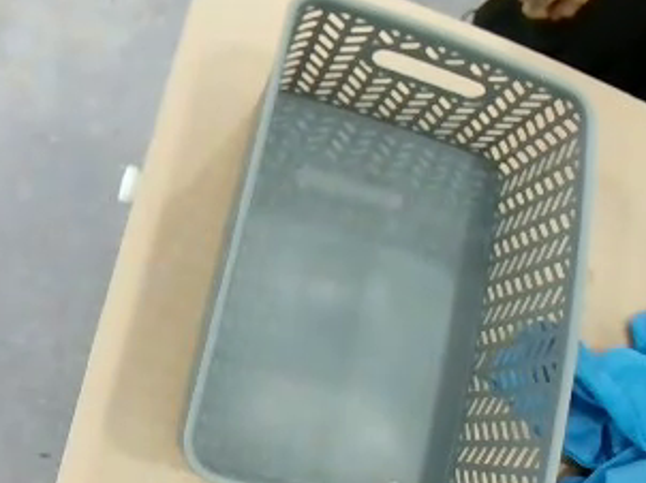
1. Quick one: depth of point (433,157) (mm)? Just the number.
604
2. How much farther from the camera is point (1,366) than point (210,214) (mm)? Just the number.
713
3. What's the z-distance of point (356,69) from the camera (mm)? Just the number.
540
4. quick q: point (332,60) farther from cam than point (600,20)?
No
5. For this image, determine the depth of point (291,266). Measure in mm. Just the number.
548
